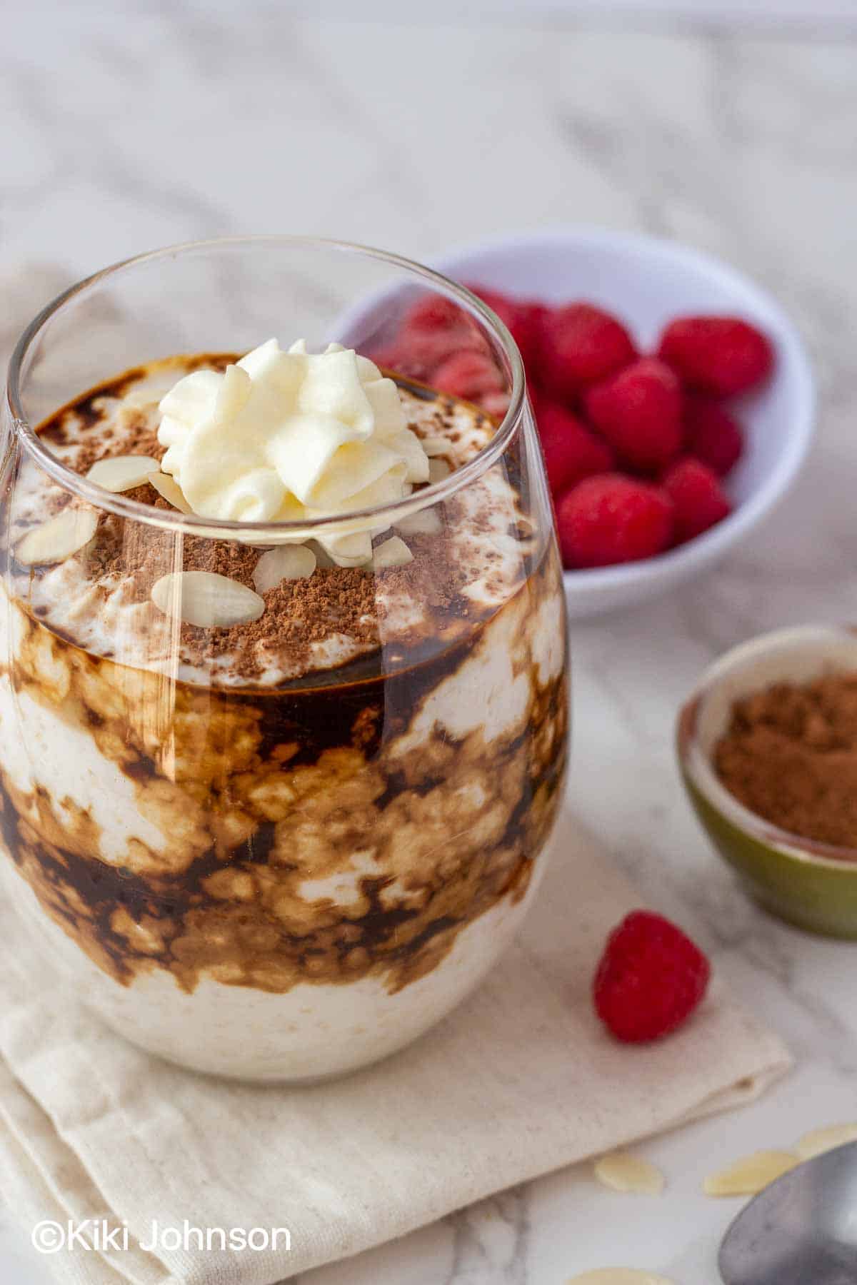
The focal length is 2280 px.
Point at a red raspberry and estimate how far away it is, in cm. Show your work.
Pixel: (648, 978)
Edge pixels: (633, 1042), (662, 915)
Size in the image = √((662 − 633)² + (1042 − 915)²) = 130 px
Physical size ≈ 2.2 cm
Distance from the camera = focal length × physical size ÷ size in the image = 2280 × 2.2 ÷ 130 = 38.6 cm
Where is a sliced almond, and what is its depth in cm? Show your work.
Pixel: (206, 599)
Edge pixels: (152, 590), (263, 610)
Size in the image = √((263 − 152)² + (610 − 590)²) = 113 px
Physical size ≈ 1.6 cm
Distance from the camera = focal length × physical size ÷ size in the image = 2280 × 1.6 ÷ 113 = 32.3 cm
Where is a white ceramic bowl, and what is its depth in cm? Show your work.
Pixel: (648, 308)
Edge pixels: (582, 228), (748, 528)
Size in the image = √((748 − 582)² + (528 − 228)²) = 343 px
Physical size ≈ 8.2 cm
Distance from the camera = focal length × physical size ÷ size in the image = 2280 × 8.2 ÷ 343 = 54.5 cm
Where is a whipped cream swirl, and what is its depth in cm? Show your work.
Pixel: (292, 442)
Edge pixels: (161, 424), (428, 460)
Size in the image = √((428 − 161)² + (460 − 424)²) = 269 px
Physical size ≈ 3.9 cm
Distance from the camera = focal length × physical size ÷ size in the image = 2280 × 3.9 ÷ 269 = 33.1 cm
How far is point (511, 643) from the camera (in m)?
0.33
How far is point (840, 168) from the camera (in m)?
0.65
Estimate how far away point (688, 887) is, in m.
0.43
